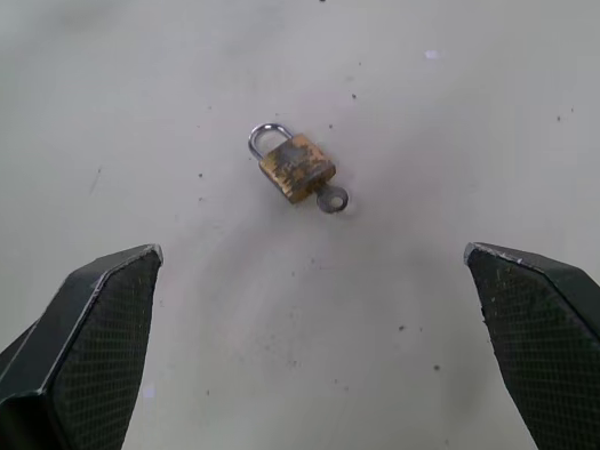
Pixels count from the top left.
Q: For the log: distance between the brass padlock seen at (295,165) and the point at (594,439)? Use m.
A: Roughly 0.134 meters.
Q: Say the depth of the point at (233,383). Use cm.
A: I'd estimate 14.8 centimeters.
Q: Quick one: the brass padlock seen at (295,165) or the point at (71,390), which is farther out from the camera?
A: The brass padlock seen at (295,165).
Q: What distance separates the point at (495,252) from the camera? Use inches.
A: I'd say 3.7 inches.
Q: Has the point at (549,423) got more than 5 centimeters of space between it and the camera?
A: yes
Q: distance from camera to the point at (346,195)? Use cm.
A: About 17.7 centimeters from the camera.
